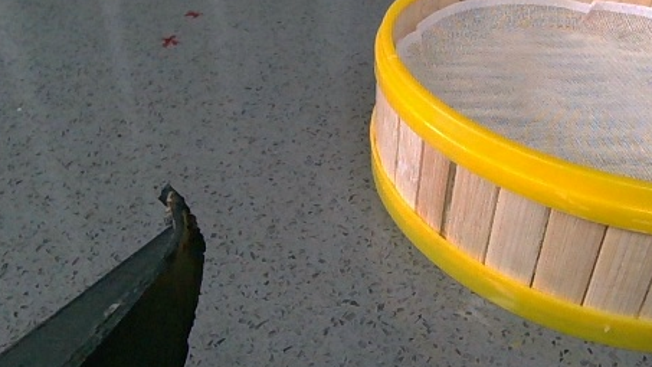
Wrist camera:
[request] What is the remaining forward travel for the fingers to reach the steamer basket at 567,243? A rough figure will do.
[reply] 0.06 meters
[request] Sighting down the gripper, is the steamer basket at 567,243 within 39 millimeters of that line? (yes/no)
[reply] no
